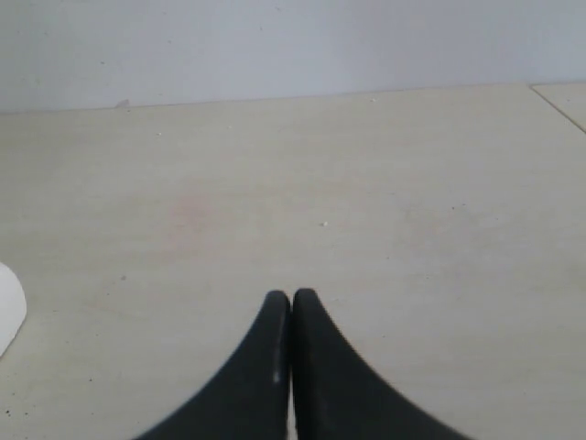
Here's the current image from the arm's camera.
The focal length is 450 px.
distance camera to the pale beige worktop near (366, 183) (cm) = 45
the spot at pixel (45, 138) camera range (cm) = 58
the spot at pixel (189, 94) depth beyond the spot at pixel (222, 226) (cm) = 23
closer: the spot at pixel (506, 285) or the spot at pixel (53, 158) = spot at pixel (506, 285)
